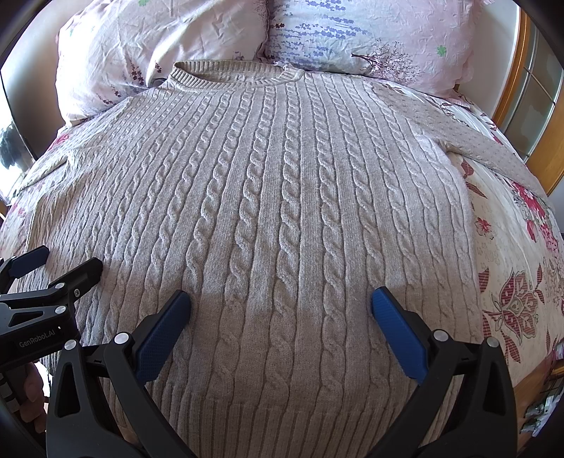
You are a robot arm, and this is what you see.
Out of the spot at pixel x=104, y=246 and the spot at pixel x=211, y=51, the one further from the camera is the spot at pixel x=211, y=51.
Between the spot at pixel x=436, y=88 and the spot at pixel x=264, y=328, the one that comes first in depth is the spot at pixel x=264, y=328.
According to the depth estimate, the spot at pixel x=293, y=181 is 6.0 inches from the camera.
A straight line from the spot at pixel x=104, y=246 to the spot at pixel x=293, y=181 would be 6.0 inches long.
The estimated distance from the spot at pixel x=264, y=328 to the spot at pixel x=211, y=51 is 14.9 inches.
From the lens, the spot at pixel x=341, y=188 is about 5.8 inches away.
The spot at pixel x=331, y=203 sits 5.5 inches from the camera.
